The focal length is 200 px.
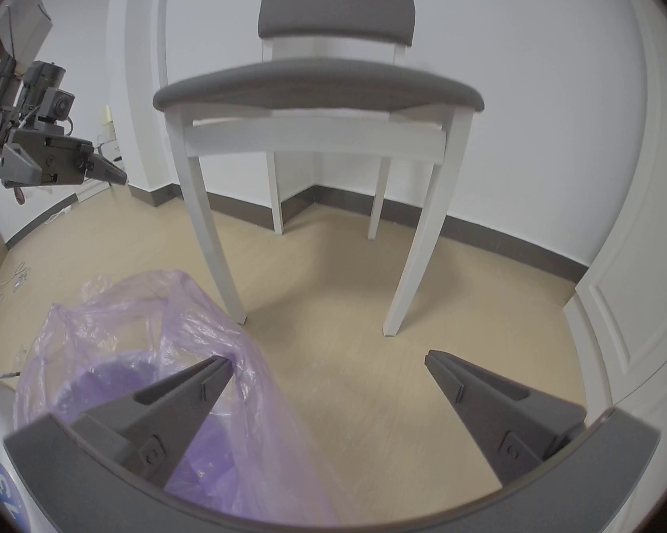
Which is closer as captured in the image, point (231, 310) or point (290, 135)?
point (290, 135)

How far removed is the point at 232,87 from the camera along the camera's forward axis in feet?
0.450

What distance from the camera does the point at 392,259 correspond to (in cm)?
62.5

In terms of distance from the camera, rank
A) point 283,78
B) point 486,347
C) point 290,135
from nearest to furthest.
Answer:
point 283,78, point 290,135, point 486,347

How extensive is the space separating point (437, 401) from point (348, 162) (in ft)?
2.593

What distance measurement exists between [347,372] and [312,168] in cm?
75.9

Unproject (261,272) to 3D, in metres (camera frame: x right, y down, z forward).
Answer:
(-0.203, 0.017, 0.558)

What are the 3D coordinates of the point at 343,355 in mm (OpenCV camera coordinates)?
(20, 177, 390)

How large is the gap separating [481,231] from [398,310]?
0.562 meters

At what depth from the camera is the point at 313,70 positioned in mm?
132

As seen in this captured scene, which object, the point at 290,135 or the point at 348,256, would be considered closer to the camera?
the point at 290,135

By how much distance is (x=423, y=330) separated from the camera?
1.427ft

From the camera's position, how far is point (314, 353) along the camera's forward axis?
390 mm

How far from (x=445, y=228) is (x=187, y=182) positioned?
31.65 inches

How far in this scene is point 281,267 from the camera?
57.4 centimetres

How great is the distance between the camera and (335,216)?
0.826 meters

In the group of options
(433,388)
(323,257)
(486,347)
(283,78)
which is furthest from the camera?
(323,257)

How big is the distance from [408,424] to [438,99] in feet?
1.480

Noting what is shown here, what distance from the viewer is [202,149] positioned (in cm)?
19.4

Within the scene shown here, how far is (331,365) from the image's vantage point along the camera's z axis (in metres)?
0.373

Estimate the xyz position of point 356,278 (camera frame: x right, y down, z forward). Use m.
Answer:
(0.064, 0.033, 0.556)

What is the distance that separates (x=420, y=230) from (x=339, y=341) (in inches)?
10.74
